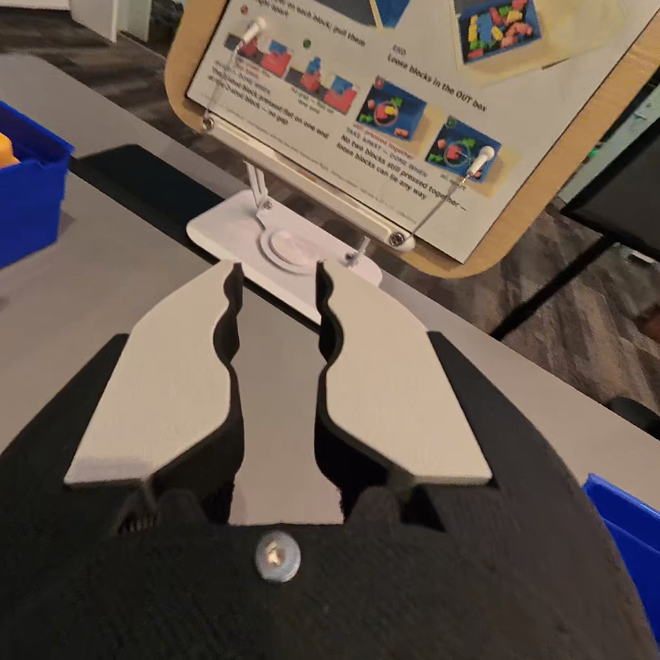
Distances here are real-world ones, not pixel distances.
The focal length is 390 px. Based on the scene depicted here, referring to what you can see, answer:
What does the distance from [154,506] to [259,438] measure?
25.1 centimetres

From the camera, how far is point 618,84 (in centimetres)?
26.9

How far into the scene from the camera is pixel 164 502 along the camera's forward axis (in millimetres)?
60

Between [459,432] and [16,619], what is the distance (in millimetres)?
69

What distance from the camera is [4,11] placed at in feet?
6.874

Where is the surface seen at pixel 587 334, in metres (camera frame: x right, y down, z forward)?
(1.398, -0.005, 2.363)

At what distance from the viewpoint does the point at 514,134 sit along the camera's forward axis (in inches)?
11.36

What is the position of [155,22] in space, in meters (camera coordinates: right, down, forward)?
(-1.563, -2.743, 2.966)

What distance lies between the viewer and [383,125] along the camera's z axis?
0.982 ft

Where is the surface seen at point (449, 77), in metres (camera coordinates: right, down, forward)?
(0.087, -0.190, 0.281)

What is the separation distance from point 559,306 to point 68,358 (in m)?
2.641

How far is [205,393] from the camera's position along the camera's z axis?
7.8cm

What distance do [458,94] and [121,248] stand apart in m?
0.330

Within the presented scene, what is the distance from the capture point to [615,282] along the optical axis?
3.143m

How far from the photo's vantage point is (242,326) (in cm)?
36.8

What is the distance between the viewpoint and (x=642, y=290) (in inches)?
128.61
